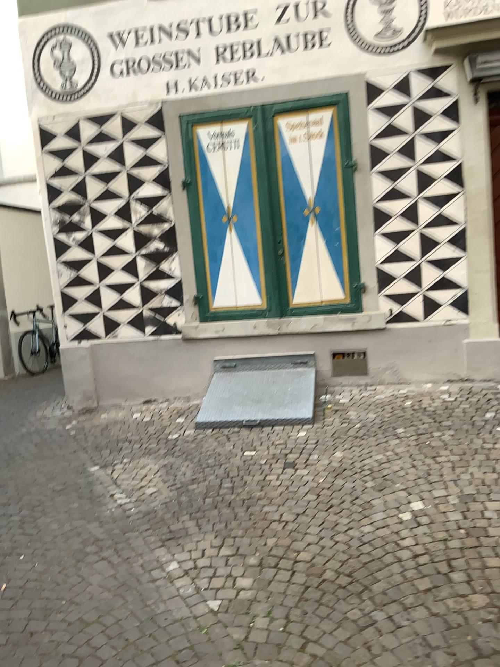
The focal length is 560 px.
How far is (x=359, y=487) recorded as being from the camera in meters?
3.26

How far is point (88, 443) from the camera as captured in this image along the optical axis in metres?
4.54

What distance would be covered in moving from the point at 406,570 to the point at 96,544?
1584 millimetres

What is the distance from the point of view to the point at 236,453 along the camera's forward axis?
400 centimetres

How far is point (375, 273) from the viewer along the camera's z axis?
4984 mm

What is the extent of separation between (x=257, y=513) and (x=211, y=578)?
602 mm

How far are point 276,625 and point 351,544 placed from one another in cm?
63

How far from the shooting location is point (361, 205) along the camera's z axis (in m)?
4.93

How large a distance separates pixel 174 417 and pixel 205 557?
2307mm

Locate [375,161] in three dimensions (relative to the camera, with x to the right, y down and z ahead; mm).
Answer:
(1098, -1505, 4938)

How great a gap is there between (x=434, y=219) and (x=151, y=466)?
3.15 metres

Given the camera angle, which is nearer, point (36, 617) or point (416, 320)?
point (36, 617)

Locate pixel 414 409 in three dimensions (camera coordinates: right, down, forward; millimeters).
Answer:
(1269, 603, 4340)

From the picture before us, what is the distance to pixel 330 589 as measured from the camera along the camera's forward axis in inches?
94.8

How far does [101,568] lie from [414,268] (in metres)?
3.51

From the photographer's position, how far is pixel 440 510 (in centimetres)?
288

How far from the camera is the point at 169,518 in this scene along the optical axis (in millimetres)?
3193

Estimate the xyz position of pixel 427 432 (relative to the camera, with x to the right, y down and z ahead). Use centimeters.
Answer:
(122, 70, 387)

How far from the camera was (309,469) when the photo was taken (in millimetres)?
3598
